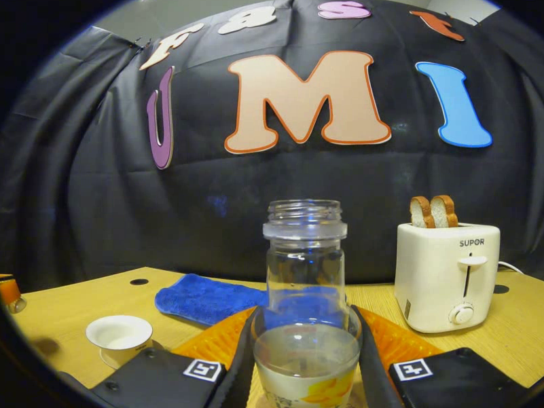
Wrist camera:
which of the spot at (185, 198) and the white toaster at pixel (446, 277) does the camera see from farther away
The spot at (185, 198)
whats closer to the camera the spot at (255, 261) or the spot at (381, 119)
The spot at (381, 119)
distance from camera to the spot at (238, 197)?
Around 22 inches
